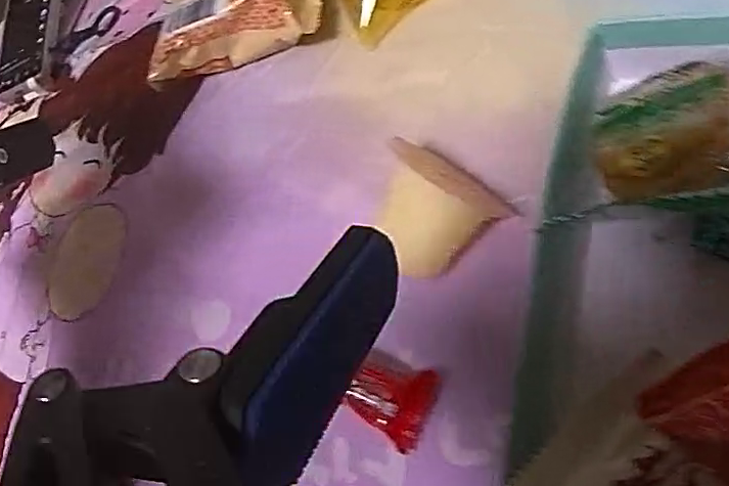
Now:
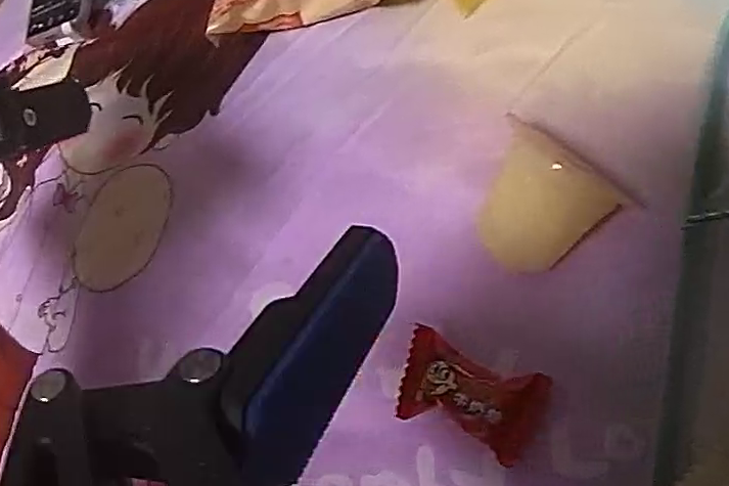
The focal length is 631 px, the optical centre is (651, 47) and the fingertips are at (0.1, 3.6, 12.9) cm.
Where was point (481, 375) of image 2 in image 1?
[379, 372]
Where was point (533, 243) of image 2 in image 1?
[423, 252]
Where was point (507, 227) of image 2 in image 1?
[402, 239]
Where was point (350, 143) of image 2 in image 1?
[273, 172]
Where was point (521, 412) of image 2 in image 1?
[414, 406]
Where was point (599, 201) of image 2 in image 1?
[480, 211]
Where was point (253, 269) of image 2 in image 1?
[195, 291]
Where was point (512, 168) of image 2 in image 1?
[403, 186]
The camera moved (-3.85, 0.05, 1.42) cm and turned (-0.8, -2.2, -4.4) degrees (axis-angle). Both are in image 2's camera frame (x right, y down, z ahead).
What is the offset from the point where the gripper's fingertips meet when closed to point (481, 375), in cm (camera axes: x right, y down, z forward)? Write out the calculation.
In image 1: (379, 372)
Lens distortion: too large to triangulate
Estimated depth ~ 15.4 cm
Right of the camera ~ -4.7 cm
Down from the camera ~ 9.1 cm
From the fingertips = (right, down, depth) - fingertips = (-4.7, 9.1, 15.4) - (0.1, 3.6, 12.9) = (-4.8, 5.5, 2.5) cm
Between the fingers? no
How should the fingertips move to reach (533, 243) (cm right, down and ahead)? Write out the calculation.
In image 1: (423, 252)
Lens distortion: too large to triangulate
Estimated depth ~ 17.8 cm
Right of the camera ~ -3.5 cm
Down from the camera ~ 5.8 cm
From the fingertips = (right, down, depth) - fingertips = (-3.5, 5.8, 17.8) - (0.1, 3.6, 12.9) = (-3.6, 2.2, 4.9) cm
Between the fingers? no
